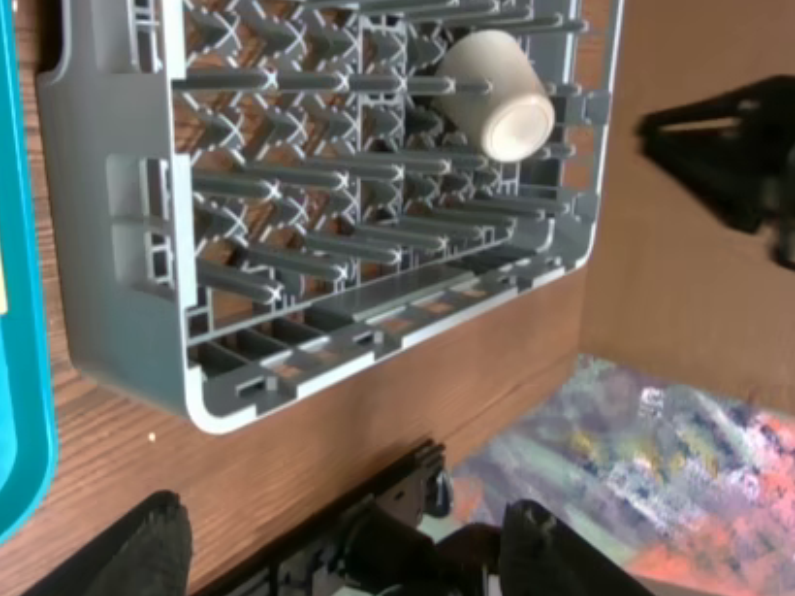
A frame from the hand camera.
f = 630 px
**Question:** what length is the cup seen at 507,117
(in m)
**Answer:** 0.103 meters

